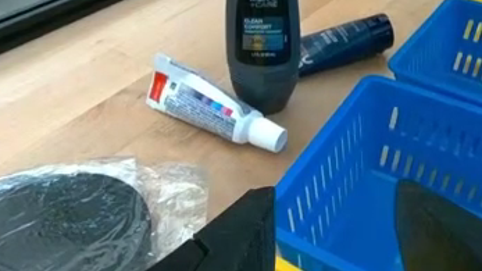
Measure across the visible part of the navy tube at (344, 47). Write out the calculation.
Physical span ≈ 3.0 cm
Opposite edges: (337, 25), (349, 63)
Apparent span = √((349 - 337)² + (63 - 25)²) = 40 px
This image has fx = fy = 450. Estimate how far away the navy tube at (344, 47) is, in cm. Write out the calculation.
Depth = focal length × physical span / apparent span = 450 × 3.0 / 40 = 33.8 cm
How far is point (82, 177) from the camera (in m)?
0.229
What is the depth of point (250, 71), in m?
0.273
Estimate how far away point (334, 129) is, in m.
0.203
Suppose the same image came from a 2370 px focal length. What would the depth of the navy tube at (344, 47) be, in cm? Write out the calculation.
Depth = focal length × physical span / apparent span = 2370 × 3.0 / 40 = 177.8 cm
